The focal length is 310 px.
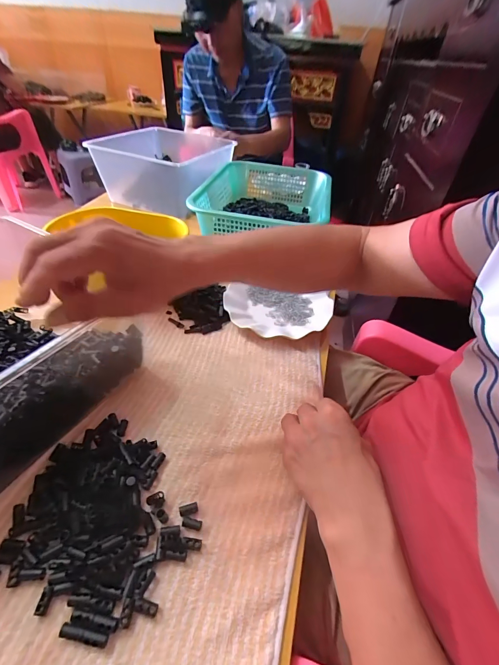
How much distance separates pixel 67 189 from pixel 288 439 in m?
2.284

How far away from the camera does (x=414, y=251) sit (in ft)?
1.023

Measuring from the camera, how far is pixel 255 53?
3.936 ft

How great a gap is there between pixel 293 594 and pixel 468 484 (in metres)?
0.172

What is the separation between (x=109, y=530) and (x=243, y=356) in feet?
0.853

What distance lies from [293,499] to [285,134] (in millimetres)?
1366

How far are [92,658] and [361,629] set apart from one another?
20.0 cm

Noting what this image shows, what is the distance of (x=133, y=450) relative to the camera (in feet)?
1.093

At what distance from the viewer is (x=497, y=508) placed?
204mm

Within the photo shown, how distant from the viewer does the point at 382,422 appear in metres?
0.324

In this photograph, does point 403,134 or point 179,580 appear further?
point 403,134

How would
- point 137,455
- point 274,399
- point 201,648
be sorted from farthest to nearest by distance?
1. point 274,399
2. point 137,455
3. point 201,648

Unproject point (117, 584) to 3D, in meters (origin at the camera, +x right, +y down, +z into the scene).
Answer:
(-0.111, 0.211, 0.257)

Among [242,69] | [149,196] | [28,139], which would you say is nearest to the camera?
[149,196]

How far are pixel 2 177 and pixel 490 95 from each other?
2.408 metres

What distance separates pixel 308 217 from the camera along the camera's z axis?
86.3 cm

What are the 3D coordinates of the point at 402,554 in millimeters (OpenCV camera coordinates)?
(118, 172, 237)

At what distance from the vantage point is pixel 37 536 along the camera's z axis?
0.279m

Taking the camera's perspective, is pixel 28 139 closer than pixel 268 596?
No

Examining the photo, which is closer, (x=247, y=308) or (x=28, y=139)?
(x=247, y=308)

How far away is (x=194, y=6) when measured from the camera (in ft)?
3.218

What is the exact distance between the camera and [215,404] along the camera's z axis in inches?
15.70

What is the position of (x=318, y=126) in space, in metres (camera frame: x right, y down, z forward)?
(0.379, -1.126, 1.677)
